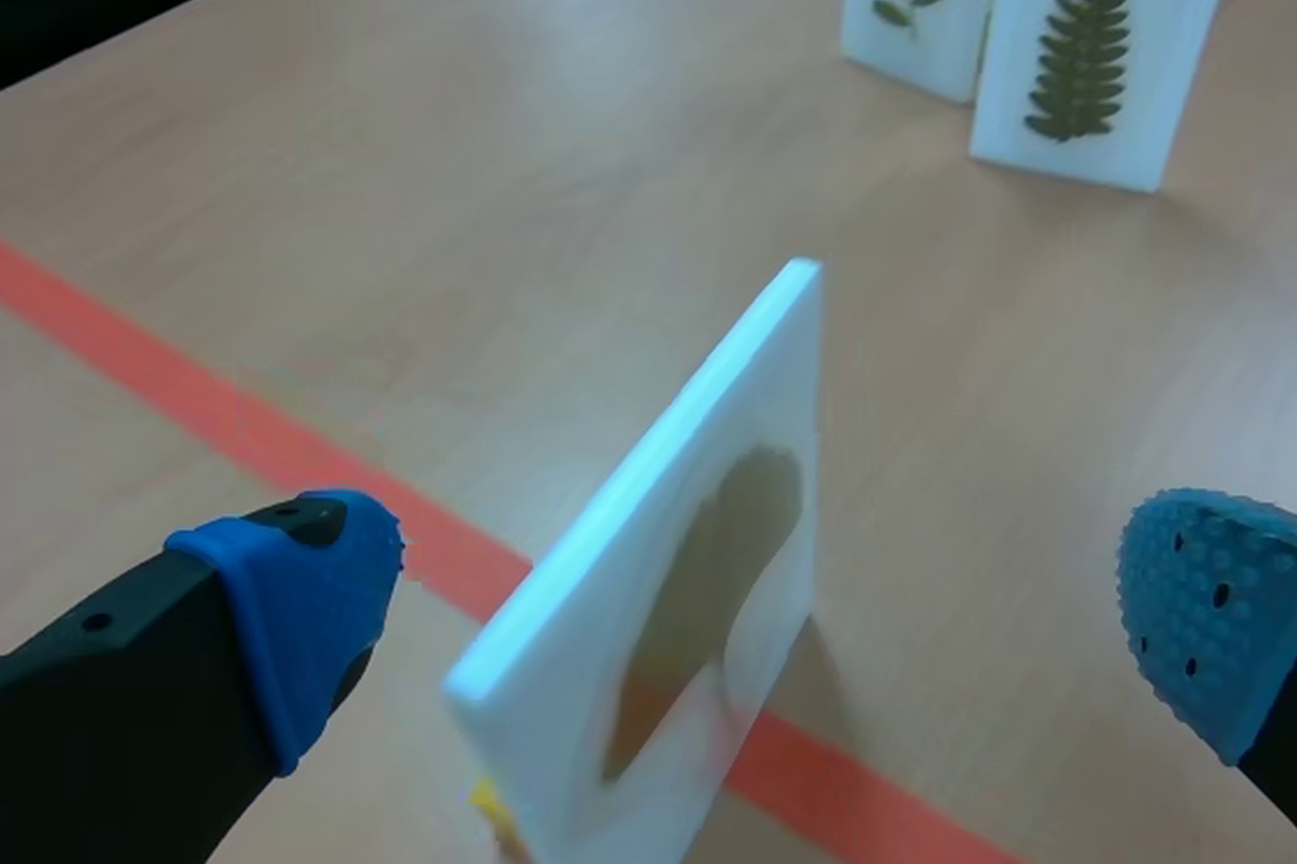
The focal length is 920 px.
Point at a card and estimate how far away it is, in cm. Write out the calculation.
Position in the image: (656, 633)
Edge pixels: (524, 844), (821, 301)
Span in pixels = √((821 − 524)² + (844 − 301)²) = 619 px
Physical span ≈ 8.8 cm
Depth = focal length × physical span / span in pixels = 920 × 8.8 / 619 = 13.1 cm
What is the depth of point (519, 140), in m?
0.345
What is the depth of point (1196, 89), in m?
0.334
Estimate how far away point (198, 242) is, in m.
0.318
